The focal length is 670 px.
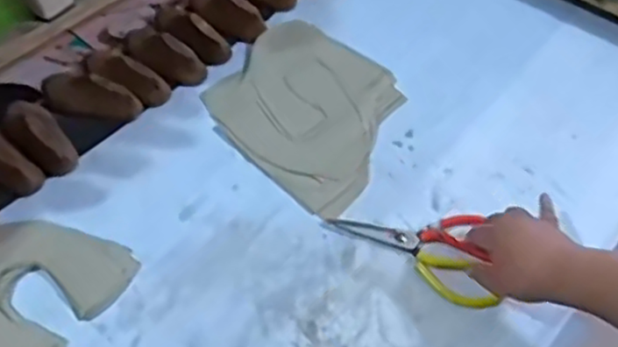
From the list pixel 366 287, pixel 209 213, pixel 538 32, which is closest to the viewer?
pixel 366 287

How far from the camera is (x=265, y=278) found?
76.2 cm

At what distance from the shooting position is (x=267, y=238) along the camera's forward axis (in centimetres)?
78.8

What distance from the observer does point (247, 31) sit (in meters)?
0.949

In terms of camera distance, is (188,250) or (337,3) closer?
(188,250)

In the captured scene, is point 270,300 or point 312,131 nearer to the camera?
point 270,300

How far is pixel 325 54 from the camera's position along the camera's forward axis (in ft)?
3.043

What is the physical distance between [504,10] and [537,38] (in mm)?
68

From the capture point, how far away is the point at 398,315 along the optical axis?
0.719 m

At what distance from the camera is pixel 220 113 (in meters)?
0.888

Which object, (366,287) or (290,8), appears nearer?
(366,287)

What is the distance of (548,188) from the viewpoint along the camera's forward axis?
0.796 meters

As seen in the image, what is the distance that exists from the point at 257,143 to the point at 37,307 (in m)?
0.299

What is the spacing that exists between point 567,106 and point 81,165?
0.616 meters

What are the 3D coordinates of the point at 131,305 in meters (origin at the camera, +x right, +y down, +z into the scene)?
(-0.186, 0.138, 0.758)

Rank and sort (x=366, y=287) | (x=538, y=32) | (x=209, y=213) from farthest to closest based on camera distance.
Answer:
1. (x=538, y=32)
2. (x=209, y=213)
3. (x=366, y=287)

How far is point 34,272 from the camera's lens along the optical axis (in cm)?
77.4

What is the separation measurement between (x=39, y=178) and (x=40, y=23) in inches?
7.53

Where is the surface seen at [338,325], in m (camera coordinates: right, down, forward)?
(0.034, 0.157, 0.719)

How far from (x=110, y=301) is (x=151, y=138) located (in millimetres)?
211

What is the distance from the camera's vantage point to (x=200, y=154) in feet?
2.810

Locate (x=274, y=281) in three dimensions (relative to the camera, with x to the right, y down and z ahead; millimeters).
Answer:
(-35, 117, 758)

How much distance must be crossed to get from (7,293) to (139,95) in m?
0.273
